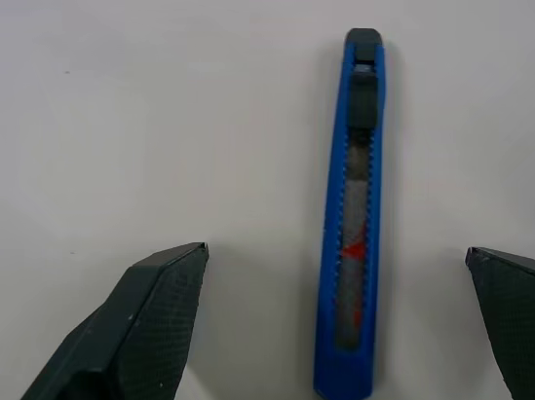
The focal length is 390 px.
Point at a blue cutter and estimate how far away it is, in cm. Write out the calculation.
Position in the image: (347, 291)
Edges: (325, 217), (378, 220)
Apparent span = sqrt((378 - 325)^2 + (220 - 217)^2) = 53 px
Real span: about 1.4 cm
Distance from the camera = focal length * real span / apparent span = 390 * 1.4 / 53 = 10.3 cm
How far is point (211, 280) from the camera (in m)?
0.104
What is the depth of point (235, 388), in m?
0.095
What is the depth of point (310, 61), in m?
0.128
